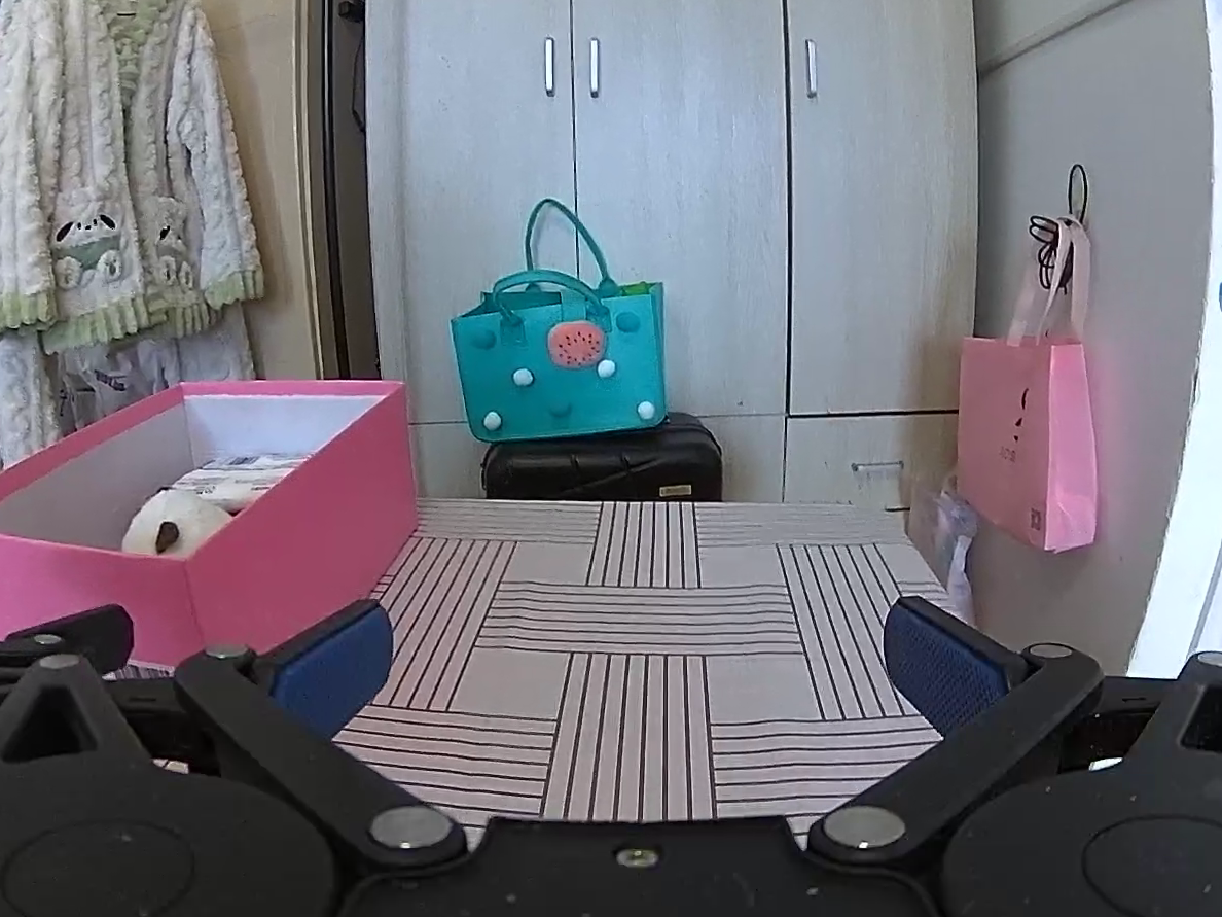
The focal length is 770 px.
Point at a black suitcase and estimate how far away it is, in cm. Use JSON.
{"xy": [676, 460], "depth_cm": 107.2}
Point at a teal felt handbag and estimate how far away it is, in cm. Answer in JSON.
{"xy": [568, 358], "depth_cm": 104.4}
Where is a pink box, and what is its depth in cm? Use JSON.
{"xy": [25, 549], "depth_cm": 24.9}
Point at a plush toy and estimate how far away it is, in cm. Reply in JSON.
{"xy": [173, 526], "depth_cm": 33.5}
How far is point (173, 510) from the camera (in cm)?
34.3
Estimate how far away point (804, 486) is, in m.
1.312
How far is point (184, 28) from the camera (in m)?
0.992
